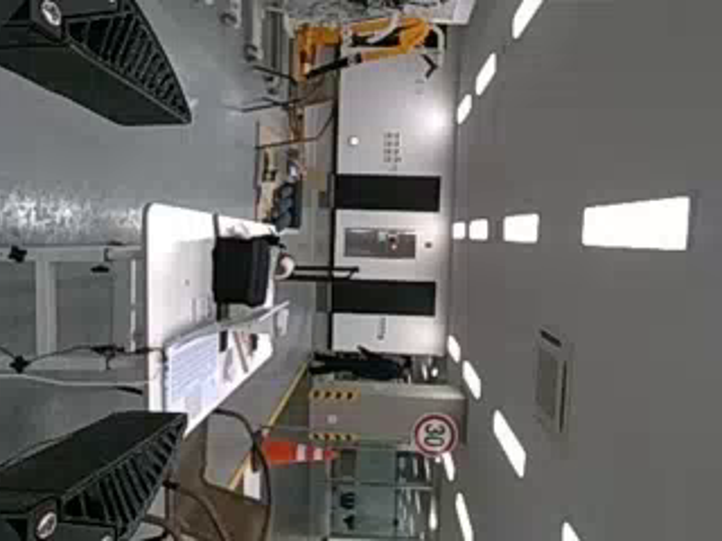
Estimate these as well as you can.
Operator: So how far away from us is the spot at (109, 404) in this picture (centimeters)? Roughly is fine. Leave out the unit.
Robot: 219
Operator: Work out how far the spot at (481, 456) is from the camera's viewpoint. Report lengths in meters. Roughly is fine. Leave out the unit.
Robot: 6.71
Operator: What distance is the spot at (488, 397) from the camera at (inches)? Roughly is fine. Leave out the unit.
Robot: 255
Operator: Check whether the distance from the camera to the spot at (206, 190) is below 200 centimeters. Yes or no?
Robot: no
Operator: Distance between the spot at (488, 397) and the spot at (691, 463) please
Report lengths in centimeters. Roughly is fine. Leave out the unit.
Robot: 425
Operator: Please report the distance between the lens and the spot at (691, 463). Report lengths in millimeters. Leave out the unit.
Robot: 2293
